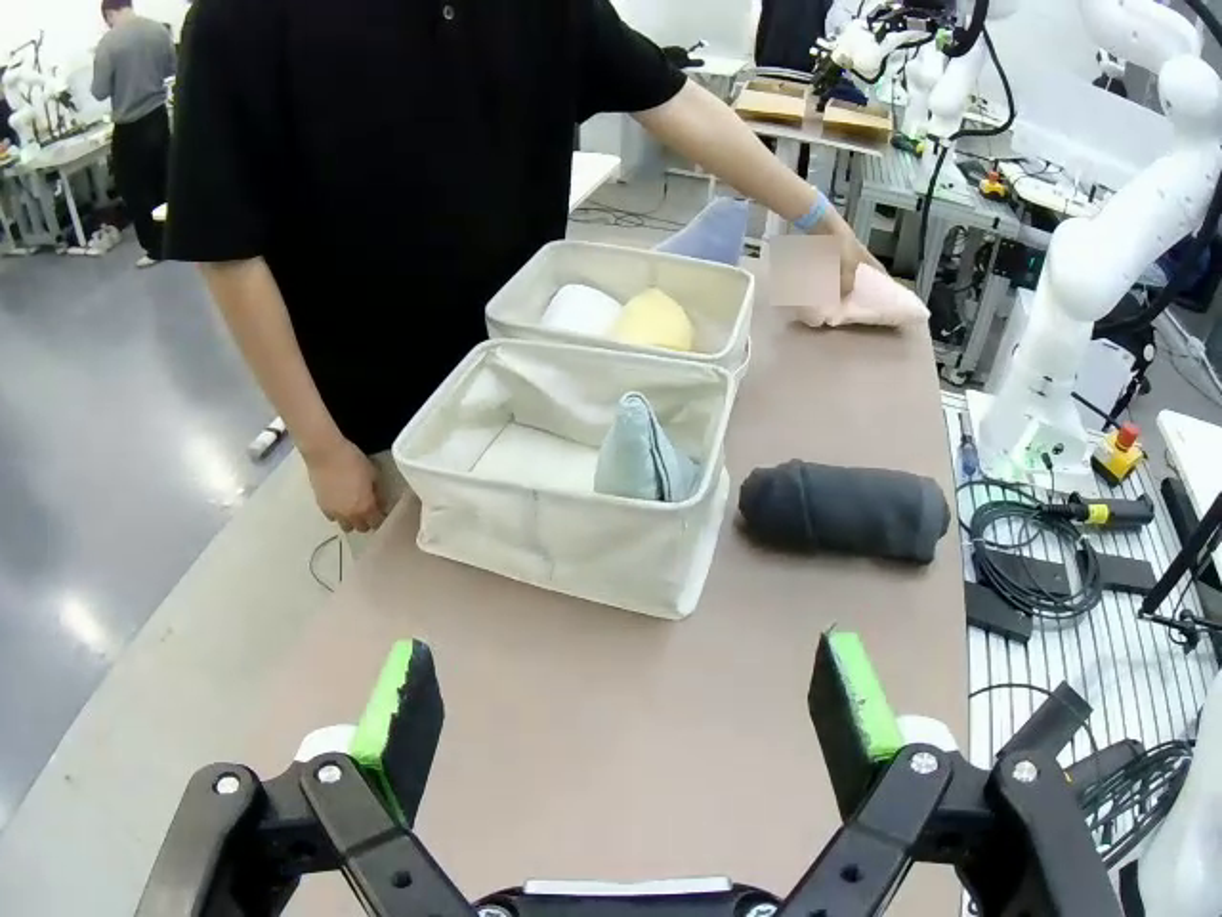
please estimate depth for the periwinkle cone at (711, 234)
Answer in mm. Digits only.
944
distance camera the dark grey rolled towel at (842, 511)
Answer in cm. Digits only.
63.6
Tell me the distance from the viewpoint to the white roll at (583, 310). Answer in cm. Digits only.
86.6
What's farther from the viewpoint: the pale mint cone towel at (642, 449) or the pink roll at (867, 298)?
pink roll
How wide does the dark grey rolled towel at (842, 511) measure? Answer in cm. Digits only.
9.0
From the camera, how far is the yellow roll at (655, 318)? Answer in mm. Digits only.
866
